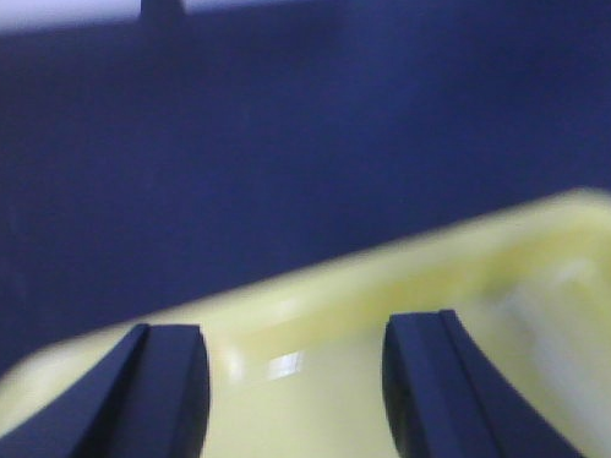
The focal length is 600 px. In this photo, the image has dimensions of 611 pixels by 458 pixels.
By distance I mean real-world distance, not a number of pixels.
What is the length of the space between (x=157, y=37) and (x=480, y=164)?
225 millimetres

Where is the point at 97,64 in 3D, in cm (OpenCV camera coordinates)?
(-12.9, -10.2, 37.0)

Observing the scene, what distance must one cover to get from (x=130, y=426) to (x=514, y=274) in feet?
0.932

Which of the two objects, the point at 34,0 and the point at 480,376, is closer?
the point at 480,376

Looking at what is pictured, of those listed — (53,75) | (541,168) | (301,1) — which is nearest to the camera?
(53,75)

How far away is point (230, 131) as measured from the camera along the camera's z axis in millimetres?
359

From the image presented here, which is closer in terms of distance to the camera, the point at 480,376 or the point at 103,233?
the point at 480,376

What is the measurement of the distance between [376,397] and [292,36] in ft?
0.839

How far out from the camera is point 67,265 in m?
0.291

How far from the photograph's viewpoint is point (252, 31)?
41.4 centimetres

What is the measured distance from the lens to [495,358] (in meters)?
0.310

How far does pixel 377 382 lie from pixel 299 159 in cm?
13.7

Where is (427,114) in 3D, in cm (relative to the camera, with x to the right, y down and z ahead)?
(8.1, -7.6, 40.2)

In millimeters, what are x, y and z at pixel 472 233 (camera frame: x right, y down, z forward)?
(86, 2, 316)

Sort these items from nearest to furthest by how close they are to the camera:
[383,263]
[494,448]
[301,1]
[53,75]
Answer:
[494,448] < [383,263] < [53,75] < [301,1]

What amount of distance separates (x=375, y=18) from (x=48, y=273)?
29.9 cm

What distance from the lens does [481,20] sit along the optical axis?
0.476 m

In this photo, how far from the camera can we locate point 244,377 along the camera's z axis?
27.3 cm

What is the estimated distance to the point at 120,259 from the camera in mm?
298

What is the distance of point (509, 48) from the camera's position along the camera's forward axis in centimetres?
46.3

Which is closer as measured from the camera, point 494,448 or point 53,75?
point 494,448

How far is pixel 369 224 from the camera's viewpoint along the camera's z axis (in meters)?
0.339

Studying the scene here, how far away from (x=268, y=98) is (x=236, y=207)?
9.0cm
